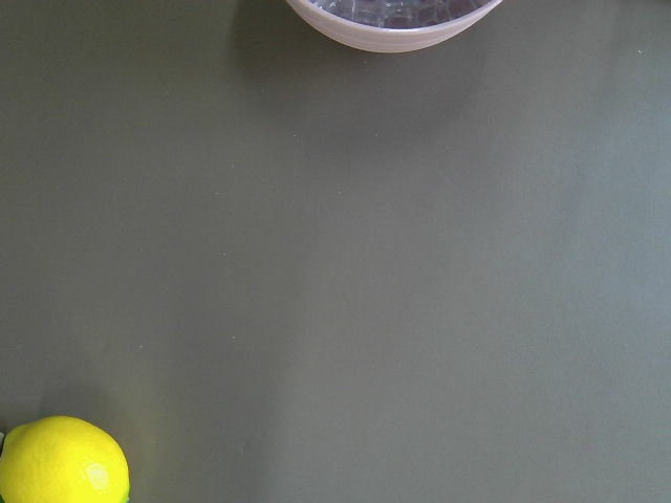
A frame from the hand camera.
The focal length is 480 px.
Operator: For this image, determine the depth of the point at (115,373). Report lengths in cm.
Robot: Around 36.9 cm.
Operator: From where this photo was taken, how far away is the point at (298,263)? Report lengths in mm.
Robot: About 375 mm.
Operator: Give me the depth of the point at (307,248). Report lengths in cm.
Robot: Around 37.5 cm.
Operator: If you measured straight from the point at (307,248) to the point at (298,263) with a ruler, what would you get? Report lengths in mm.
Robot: Around 13 mm, point to point.
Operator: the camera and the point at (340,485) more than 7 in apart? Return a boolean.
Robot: true
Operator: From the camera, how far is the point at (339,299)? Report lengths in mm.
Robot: Looks like 374 mm.
